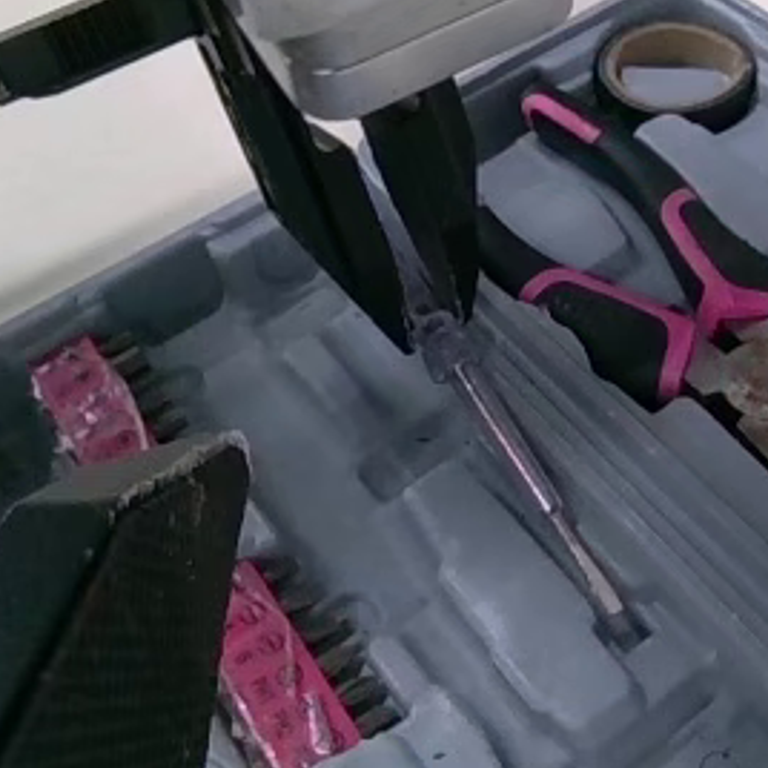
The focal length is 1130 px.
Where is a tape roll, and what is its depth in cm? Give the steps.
Pixel: (666, 64)
Edges: (594, 68), (754, 80)
Span in the image = sqrt((754 - 594)^2 + (80 - 68)^2) = 160 px
Real span: about 4.3 cm
Distance from the camera = focal length * real span / span in the image = 1130 * 4.3 / 160 = 30.4 cm
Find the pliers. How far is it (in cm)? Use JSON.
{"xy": [723, 351], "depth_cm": 24.8}
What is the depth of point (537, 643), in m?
0.21
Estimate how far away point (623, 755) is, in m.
0.20
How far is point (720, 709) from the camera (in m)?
0.20
